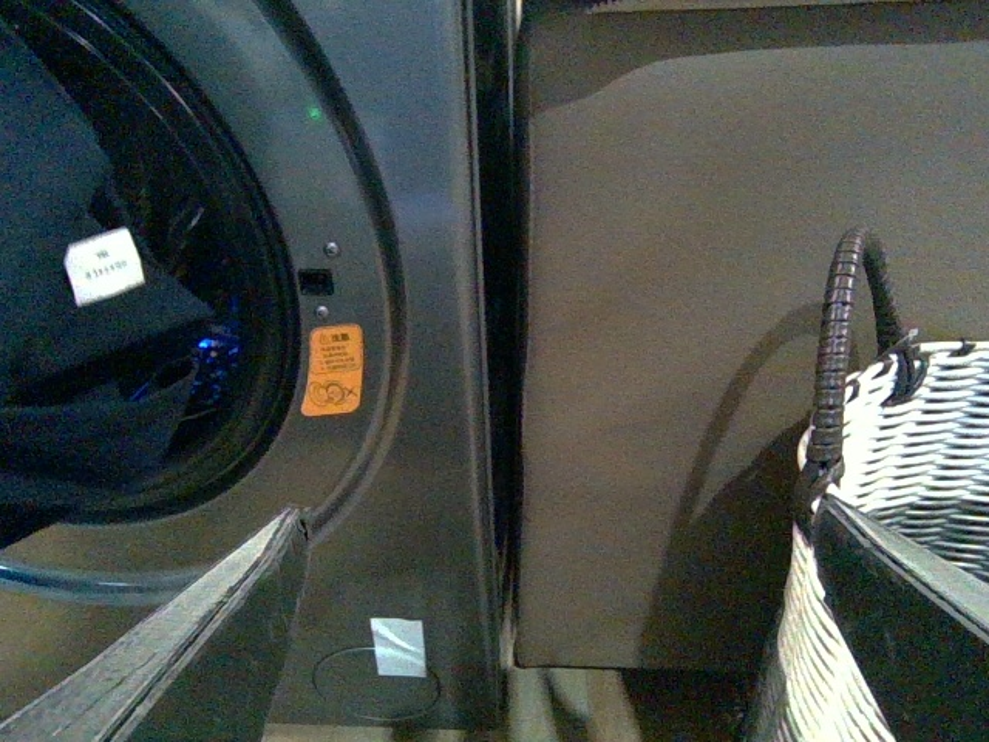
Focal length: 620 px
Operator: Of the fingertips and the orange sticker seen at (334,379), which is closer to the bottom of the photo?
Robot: The fingertips are nearer the bottom of the photo than the orange sticker seen at (334,379).
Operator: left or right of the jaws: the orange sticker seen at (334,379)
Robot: Confirmed: left.
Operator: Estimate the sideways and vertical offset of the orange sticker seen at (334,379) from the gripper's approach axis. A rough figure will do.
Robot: Shift 10 centimeters left and 10 centimeters down.
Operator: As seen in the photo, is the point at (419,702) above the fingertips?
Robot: No.
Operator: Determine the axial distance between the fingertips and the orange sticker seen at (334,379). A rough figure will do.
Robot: Close to 22 centimeters.
